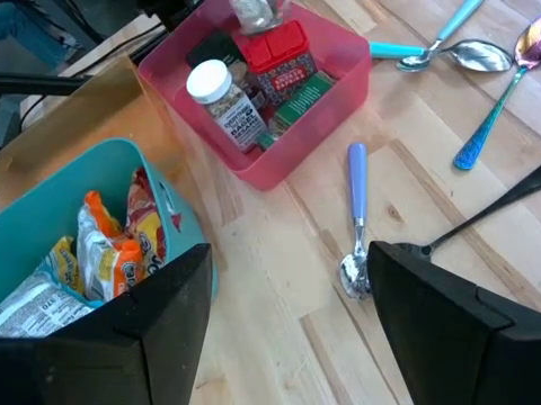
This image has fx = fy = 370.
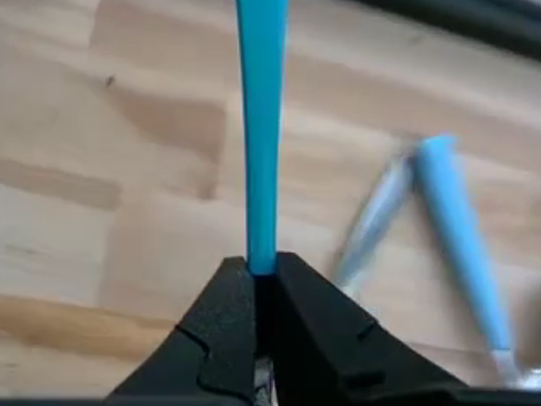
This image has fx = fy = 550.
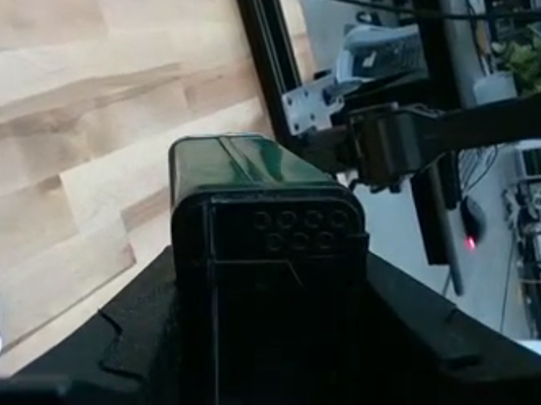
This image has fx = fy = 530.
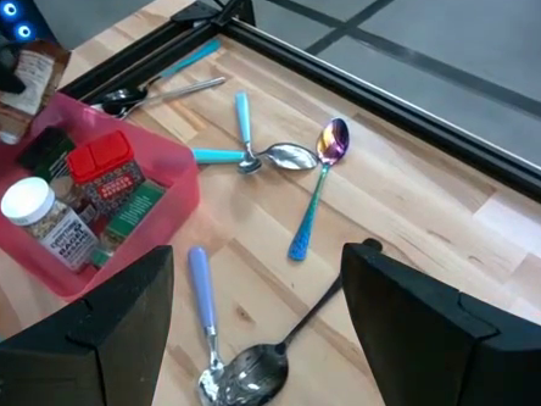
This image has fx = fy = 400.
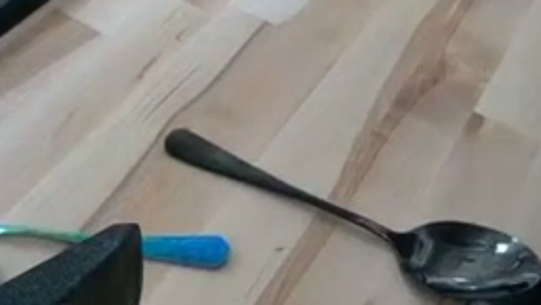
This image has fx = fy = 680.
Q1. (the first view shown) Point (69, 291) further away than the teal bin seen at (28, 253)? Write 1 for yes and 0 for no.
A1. 0

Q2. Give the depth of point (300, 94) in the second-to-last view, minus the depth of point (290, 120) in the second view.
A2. 12.0 inches

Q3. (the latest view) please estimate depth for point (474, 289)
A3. Approximately 12.3 inches

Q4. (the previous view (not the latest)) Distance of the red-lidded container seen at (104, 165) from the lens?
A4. Approximately 14.7 inches

